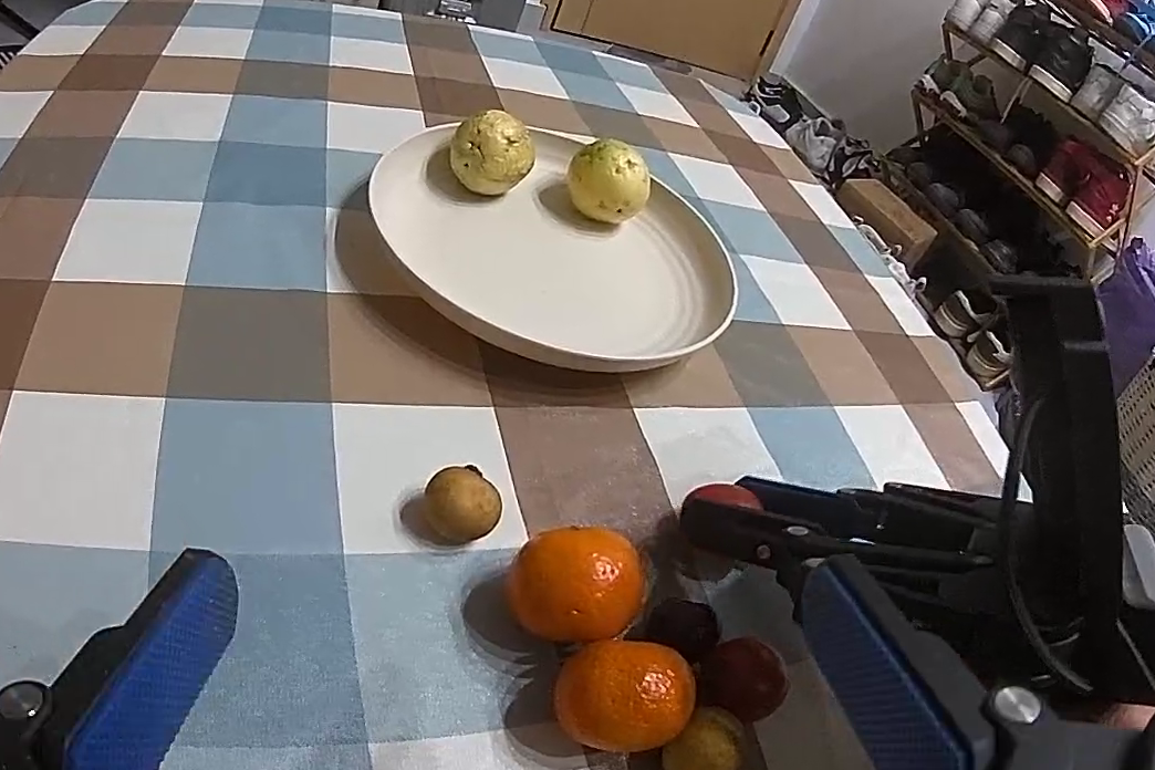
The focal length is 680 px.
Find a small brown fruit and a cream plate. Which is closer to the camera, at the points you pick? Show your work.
Small brown fruit: at (465, 507), depth ≈ 21.1 cm
Cream plate: at (532, 277), depth ≈ 33.4 cm
Comparison: 21.1 < 33.4
Closer to the camera: small brown fruit
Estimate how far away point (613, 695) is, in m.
0.164
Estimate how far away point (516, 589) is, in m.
0.193
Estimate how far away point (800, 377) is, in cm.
35.2
